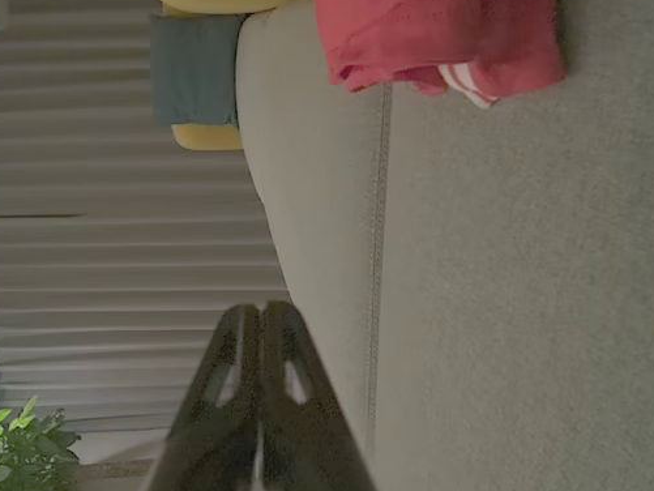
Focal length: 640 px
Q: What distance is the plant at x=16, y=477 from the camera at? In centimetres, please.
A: 330 cm
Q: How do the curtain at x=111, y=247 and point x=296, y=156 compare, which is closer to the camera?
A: Point x=296, y=156
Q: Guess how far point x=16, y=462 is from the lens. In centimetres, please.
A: 332 cm
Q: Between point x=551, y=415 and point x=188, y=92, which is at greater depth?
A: Point x=188, y=92
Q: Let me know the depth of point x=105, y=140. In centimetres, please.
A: 371 cm
